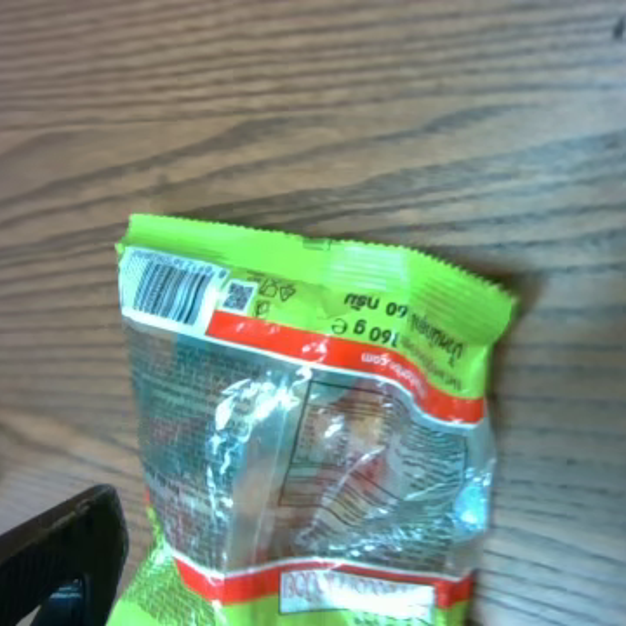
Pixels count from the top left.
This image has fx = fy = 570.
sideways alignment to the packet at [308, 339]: left: 0.024 m
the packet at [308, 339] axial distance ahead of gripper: 0.068 m
